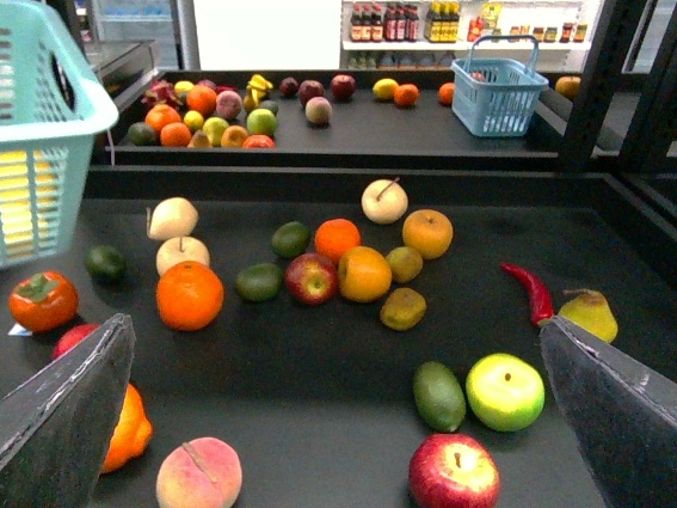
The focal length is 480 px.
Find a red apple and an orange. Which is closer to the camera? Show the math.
Red apple: pixel (453, 471), depth ≈ 45.2 cm
Orange: pixel (190, 292), depth ≈ 66.6 cm
Comparison: 45.2 < 66.6
Answer: red apple
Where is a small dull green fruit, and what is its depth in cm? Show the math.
Pixel: (405, 305)
Edges: (392, 328), (414, 290)
Size in pixels = sqrt((414 - 392)^2 + (328 - 290)^2) = 44 px
Actual size ≈ 6.6 cm
Depth = focal length * actual size / size in pixels = 480 * 6.6 / 44 = 72.0 cm
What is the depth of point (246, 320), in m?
0.718
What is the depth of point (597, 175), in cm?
100.4
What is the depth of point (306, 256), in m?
0.759
